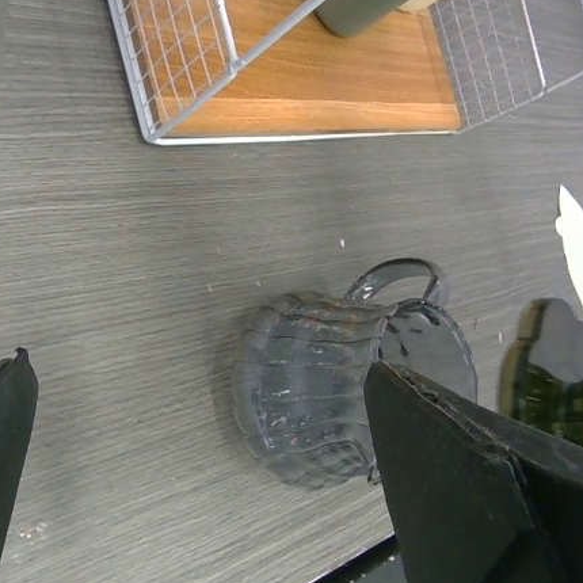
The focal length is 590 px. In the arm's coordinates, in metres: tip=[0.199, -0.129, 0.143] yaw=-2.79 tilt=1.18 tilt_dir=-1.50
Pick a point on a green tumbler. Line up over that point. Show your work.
Green tumbler: pixel (349, 8)
Where the gripper would land: (34, 396)
Gap right in the image ≈ 0.176 m
Gap up in the image ≈ 0.253 m
Image right, in the arm's axes = (cos(yaw), sin(yaw)) = (cos(-2.79), sin(-2.79)) = (-0.939, -0.344)
Image up, in the arm's axes = (-sin(yaw), cos(yaw)) = (0.344, -0.939)
Move = gap right * image right + gap up * image up = 0.176 * (-0.939, -0.344) + 0.253 * (0.344, -0.939) = (-0.078, -0.298) m
Target = tip + move = (0.199, -0.129) + (-0.078, -0.298) = (0.121, -0.427) m
Distance to move = sqrt((-0.078)^2 + (-0.298)^2) = 0.308 m
Already lined up (within 0.02 m)? 0.308 >= 0.02, so no
